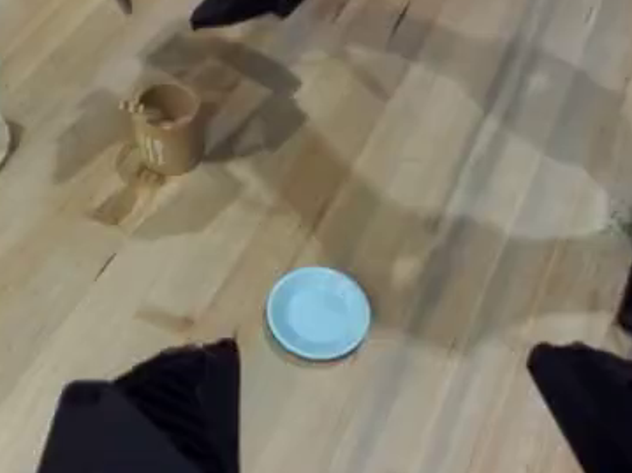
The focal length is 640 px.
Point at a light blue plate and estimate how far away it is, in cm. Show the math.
Position in the image: (317, 312)
Edges: (266, 313), (370, 313)
Apparent span = 370 - 266 = 104 px
Real span ≈ 8.0 cm
Distance = focal length · real span / apparent span = 640 · 8.0 / 104 = 49.2 cm
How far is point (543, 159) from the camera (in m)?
0.577
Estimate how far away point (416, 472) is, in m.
0.446
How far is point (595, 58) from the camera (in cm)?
63.7
